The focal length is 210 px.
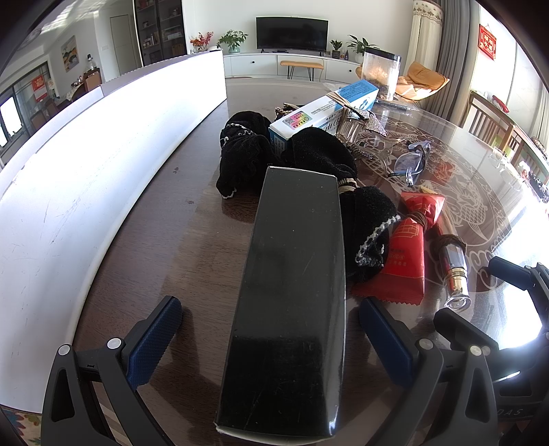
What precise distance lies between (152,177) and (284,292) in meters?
0.188

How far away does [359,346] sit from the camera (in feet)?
0.327

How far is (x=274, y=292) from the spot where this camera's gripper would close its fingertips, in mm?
70

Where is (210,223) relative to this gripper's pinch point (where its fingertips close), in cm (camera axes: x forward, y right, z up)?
(1.9, -4.3, 4.5)

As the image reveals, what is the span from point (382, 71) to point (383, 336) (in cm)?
48.7

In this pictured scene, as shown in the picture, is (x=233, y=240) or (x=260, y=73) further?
(x=260, y=73)

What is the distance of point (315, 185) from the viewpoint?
0.087m

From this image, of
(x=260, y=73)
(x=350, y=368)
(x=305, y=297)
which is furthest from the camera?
(x=260, y=73)

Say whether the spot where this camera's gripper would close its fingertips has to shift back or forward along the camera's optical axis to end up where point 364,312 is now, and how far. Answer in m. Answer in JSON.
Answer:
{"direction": "back", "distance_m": 0.029}

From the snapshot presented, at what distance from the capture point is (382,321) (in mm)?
83

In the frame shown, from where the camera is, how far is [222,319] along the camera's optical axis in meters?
0.110

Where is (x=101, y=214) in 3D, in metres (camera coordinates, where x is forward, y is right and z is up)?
(0.123, -0.128, 0.018)

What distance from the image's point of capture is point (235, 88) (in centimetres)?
36.9

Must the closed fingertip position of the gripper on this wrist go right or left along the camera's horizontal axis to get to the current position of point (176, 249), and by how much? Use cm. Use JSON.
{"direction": "left", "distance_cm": 6.5}

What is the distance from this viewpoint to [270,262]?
6.8 centimetres

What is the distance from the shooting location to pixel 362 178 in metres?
0.182

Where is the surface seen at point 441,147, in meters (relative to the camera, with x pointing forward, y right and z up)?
(0.252, 0.299, 0.158)

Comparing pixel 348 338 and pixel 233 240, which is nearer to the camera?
pixel 348 338

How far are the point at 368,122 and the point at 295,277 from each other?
0.543 feet

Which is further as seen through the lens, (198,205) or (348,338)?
(198,205)

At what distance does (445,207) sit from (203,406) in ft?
0.847

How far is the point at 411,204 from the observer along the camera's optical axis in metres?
0.140

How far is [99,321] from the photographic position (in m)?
0.102

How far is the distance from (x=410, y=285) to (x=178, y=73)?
281 millimetres

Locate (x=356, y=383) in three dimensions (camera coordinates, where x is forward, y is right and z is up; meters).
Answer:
(0.087, 0.047, -0.078)

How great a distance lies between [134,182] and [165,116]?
79 millimetres

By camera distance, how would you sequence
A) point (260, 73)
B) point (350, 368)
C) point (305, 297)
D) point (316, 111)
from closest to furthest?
point (305, 297) → point (350, 368) → point (316, 111) → point (260, 73)
